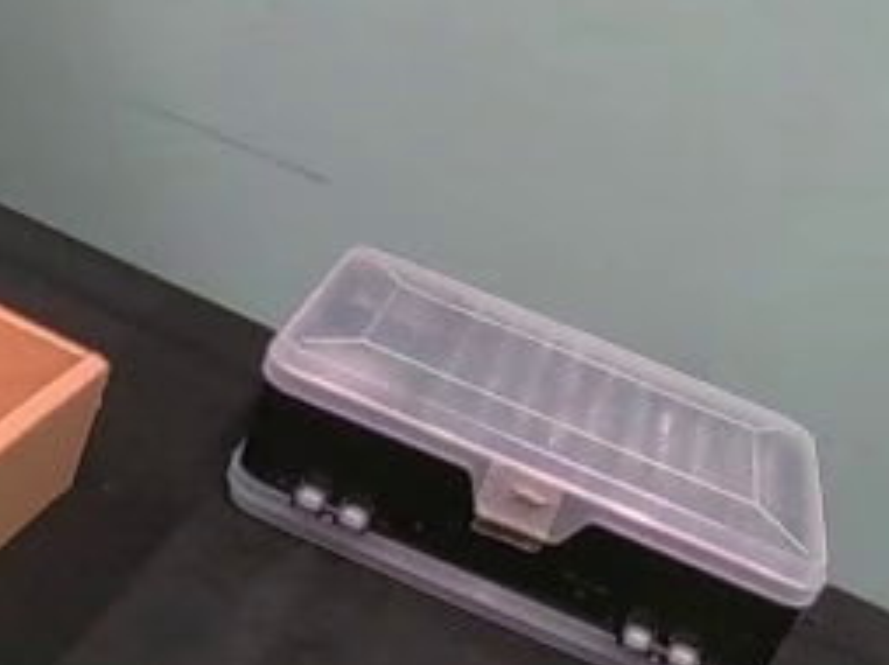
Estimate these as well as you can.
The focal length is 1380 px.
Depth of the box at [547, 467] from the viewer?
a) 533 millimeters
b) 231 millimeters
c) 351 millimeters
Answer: c
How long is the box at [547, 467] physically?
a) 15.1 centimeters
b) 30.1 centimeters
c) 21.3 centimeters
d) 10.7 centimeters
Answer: a
